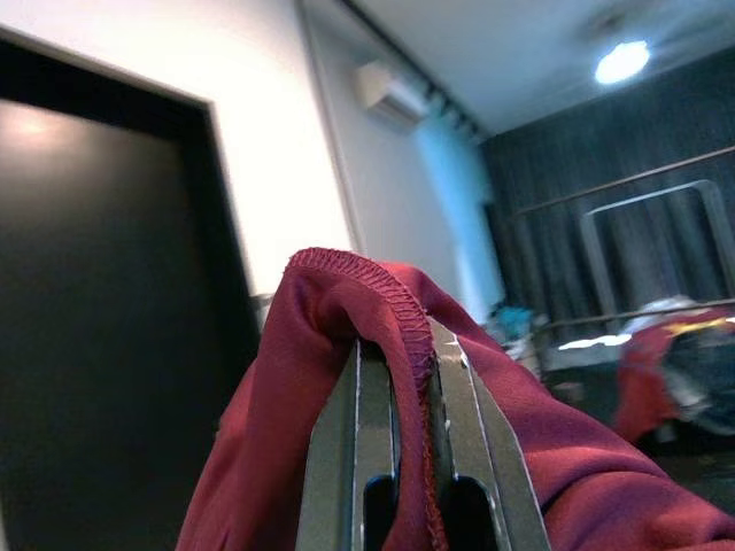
Query: How far into the scene is the spot at x=300, y=440, counting from the camera? Report lengths in inches. No need to be exact.
Result: 4
Query: Please identify which of the spot at x=524, y=463 and the spot at x=286, y=288 is nearest the camera.
Result: spot at x=524, y=463
Query: Estimate how far from the lens the spot at x=377, y=297 is. Report lengths in inches. No need to be exact.
Result: 3
Query: I need to know which is nearer the camera, the spot at x=327, y=440 or the spot at x=320, y=290.
Result: spot at x=327, y=440
